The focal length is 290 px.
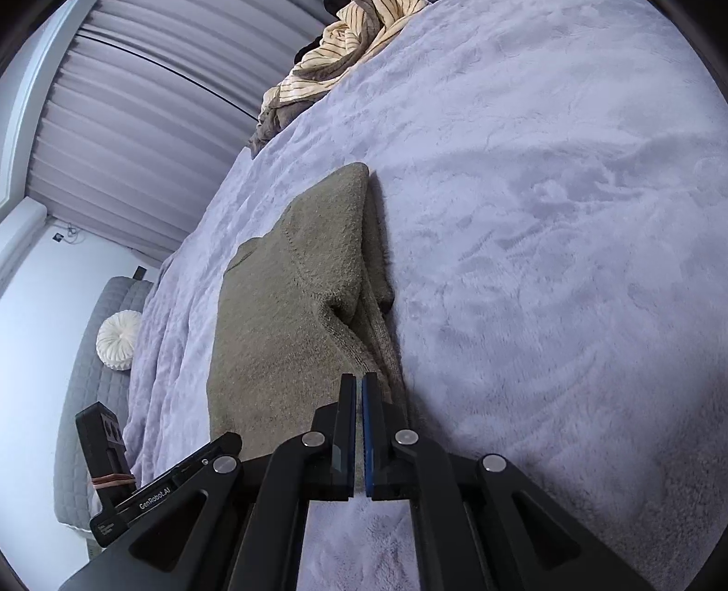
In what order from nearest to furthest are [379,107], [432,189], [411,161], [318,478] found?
[318,478] → [432,189] → [411,161] → [379,107]

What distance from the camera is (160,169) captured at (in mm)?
1442

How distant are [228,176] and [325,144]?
1169mm

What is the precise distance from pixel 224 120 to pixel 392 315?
1.89 metres

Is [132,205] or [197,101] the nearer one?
[197,101]

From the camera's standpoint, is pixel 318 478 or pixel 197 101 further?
pixel 197 101

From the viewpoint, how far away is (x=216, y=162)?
1.57 meters

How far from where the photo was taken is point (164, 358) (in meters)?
0.76

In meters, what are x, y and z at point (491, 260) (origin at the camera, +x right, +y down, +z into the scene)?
(0.059, -0.017, 0.122)

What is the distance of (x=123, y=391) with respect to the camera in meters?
1.00

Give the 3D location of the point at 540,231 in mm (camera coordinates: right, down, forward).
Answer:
(77, -29, 104)

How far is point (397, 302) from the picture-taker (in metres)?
0.16

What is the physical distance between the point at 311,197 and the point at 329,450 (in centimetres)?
21.1

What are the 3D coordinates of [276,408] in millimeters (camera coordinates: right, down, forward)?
(-55, 71, 163)

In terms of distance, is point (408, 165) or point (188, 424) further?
point (188, 424)

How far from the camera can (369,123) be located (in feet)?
0.92

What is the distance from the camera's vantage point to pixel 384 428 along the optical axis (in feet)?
0.27

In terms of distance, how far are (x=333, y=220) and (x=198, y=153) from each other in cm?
189.4

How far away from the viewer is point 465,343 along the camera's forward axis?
0.12 meters

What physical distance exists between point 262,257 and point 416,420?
23.1 cm

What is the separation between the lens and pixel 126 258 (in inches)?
70.08

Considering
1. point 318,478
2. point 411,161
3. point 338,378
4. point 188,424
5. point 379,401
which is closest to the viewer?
point 318,478

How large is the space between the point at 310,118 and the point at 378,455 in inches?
19.88
